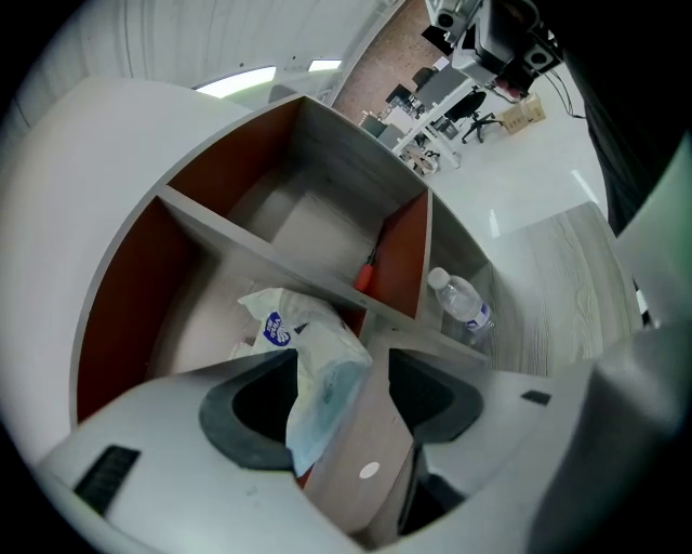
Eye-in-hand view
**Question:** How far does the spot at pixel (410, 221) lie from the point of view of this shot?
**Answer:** The camera is separated from the spot at pixel (410, 221) by 27.0 cm.

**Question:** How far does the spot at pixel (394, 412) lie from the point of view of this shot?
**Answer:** The camera is separated from the spot at pixel (394, 412) by 27.0 cm.

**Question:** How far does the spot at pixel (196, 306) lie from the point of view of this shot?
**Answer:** The camera is separated from the spot at pixel (196, 306) by 17.0 cm.

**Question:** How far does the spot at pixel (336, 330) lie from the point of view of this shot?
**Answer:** The camera is separated from the spot at pixel (336, 330) by 11.1 cm.

